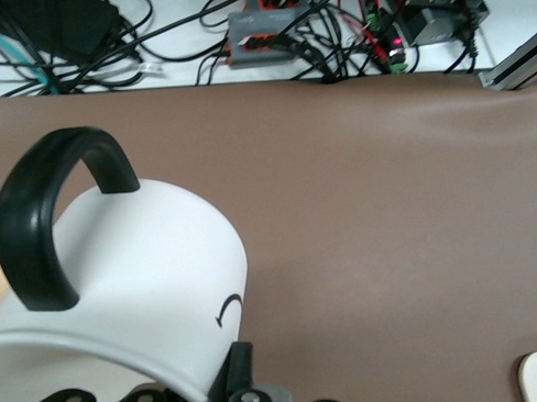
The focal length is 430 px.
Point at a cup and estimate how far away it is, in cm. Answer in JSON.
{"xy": [124, 299], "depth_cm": 12.8}
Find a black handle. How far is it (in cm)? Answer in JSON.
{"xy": [26, 202], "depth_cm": 10.7}
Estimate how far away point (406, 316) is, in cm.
52.2
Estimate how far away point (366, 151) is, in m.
0.578
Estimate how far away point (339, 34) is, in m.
0.599
